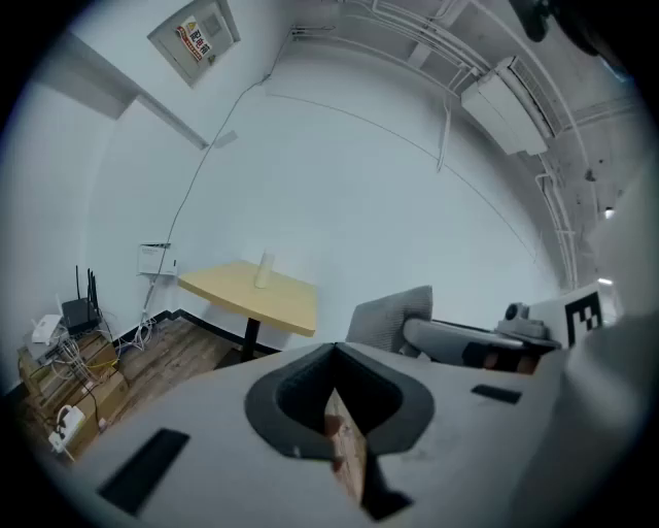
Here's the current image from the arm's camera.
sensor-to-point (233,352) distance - 100 cm.
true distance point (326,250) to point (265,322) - 69 cm.
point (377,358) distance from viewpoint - 9 cm.
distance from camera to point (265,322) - 51 cm.
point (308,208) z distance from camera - 104 cm.
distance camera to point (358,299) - 117 cm.
